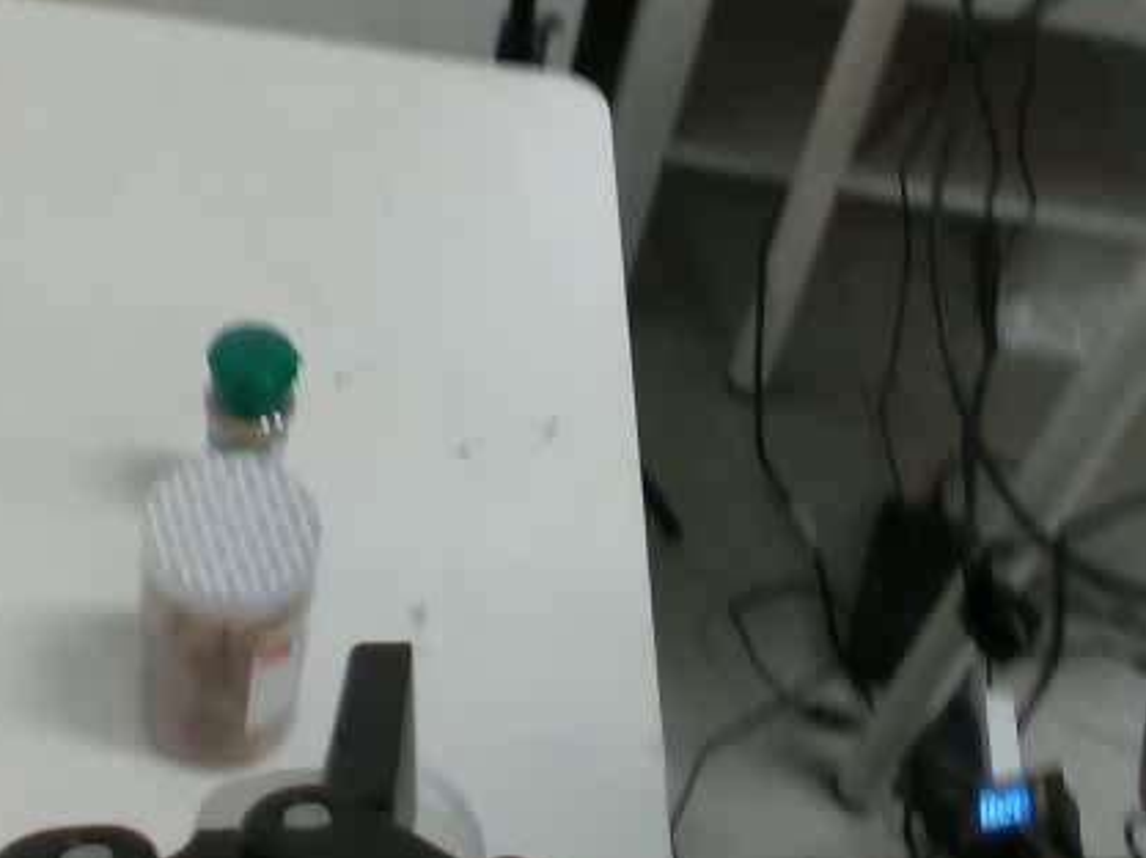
For a two-finger grasp, how wide is the grey patterned lid @ 229,523 (mm)? Roughly is fine. Answer in JSON.

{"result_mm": 61}

Find the distance between the grey patterned lid @ 229,523 and the camera. I need it in mm. Roughly is fine. Answer in JSON.

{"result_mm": 596}

